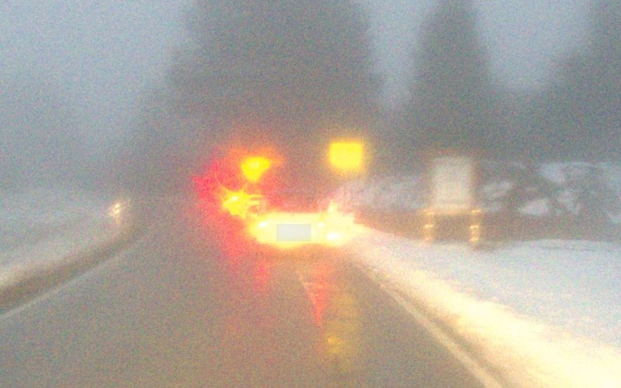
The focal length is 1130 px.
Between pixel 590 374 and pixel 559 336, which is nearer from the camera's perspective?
pixel 590 374

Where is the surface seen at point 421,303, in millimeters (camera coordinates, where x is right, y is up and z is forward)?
(1471, -1381, 14992)

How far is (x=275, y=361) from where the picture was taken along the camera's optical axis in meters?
10.1

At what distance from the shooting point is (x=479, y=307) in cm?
1338

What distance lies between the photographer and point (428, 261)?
2136 centimetres

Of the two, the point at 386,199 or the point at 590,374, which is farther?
the point at 386,199

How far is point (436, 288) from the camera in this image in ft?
53.6

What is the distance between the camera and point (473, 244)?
2819cm

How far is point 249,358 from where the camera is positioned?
10.1 meters

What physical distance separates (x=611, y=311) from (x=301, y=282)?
9986 millimetres

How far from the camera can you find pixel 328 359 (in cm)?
3441

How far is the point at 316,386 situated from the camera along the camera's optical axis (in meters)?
8.75

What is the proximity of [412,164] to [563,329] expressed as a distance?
23.1 metres

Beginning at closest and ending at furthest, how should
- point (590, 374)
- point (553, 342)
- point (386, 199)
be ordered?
1. point (590, 374)
2. point (553, 342)
3. point (386, 199)

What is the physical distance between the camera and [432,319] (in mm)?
13462

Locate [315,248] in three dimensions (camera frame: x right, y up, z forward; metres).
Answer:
(0.11, -1.11, 24.00)

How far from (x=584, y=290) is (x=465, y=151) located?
409 inches

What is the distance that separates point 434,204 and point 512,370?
61.4ft

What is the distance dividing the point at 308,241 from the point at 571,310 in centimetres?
1028

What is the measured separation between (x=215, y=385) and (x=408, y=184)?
2604 centimetres

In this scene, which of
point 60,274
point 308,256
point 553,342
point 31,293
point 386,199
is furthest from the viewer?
point 386,199

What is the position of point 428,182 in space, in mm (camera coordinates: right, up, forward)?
(2971, 271, 28223)

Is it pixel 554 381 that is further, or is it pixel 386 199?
pixel 386 199
